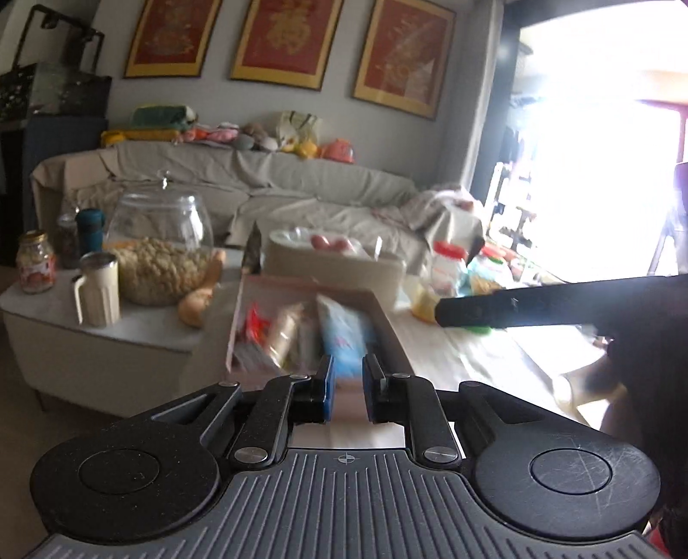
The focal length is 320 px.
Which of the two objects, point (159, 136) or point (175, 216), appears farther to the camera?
point (159, 136)

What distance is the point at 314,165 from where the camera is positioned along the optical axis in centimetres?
206.6

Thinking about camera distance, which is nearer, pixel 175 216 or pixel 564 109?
pixel 175 216

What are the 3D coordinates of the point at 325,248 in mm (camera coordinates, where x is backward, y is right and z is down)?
(-509, -31, -54)

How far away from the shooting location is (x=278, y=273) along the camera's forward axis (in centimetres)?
50.9

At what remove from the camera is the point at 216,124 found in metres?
2.010

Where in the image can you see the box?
(242,308)

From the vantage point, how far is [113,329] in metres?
0.540

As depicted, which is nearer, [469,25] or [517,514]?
[517,514]

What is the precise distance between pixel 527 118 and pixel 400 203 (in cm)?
165.5

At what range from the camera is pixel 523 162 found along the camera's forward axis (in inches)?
107.48

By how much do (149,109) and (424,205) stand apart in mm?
1961

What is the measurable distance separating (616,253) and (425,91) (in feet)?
7.154

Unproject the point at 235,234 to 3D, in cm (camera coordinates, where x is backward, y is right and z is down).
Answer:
(-149.7, -53.3, -23.2)

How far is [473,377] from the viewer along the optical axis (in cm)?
46.1

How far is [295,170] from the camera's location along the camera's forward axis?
2.047m

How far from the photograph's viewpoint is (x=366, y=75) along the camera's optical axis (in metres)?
2.032

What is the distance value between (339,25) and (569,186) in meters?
2.601
